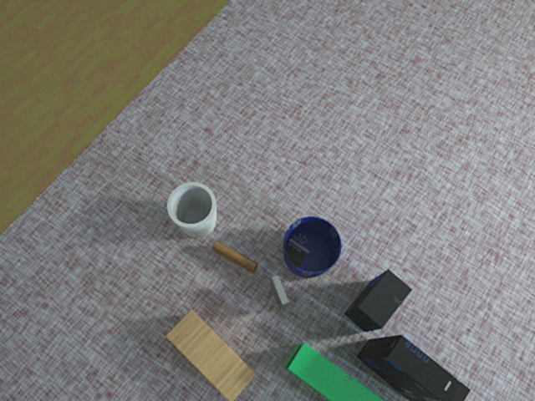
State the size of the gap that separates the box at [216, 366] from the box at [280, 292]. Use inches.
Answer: 2.6 inches
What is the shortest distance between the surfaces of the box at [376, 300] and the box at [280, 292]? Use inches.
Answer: 2.6 inches
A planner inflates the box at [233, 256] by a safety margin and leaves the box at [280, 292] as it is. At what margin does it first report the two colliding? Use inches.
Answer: 0.9 inches
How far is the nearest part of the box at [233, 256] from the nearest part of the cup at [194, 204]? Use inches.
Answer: 0.6 inches
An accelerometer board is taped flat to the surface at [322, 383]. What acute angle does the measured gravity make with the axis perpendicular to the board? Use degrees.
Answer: 0°
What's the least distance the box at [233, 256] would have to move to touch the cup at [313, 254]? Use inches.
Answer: 1.2 inches
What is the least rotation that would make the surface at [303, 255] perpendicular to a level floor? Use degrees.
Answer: 90°
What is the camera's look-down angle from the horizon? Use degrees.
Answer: 70°
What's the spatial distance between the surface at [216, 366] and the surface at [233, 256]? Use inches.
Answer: 4.6 inches
